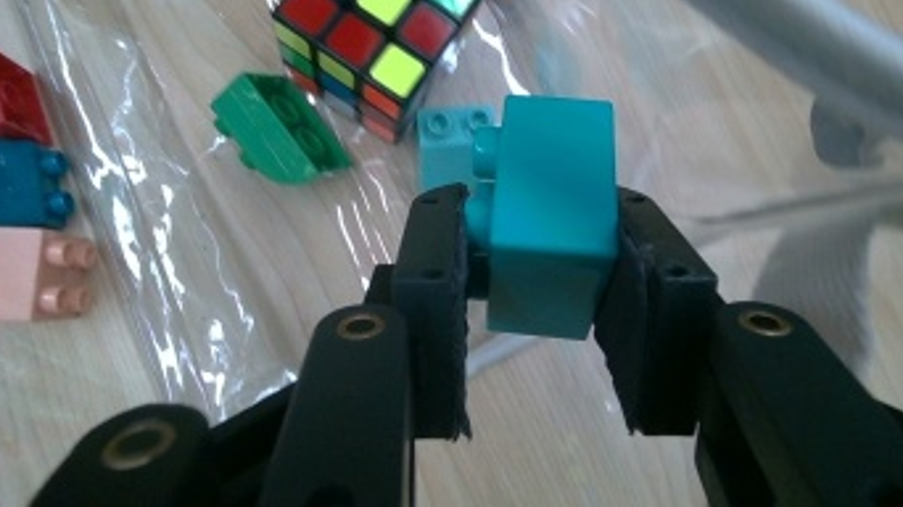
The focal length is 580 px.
Width of the teal brick please. Measure in millimeters. Return JSON. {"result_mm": 20}
Compute the real length of the teal brick. Measure in millimeters. Return JSON. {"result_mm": 46}
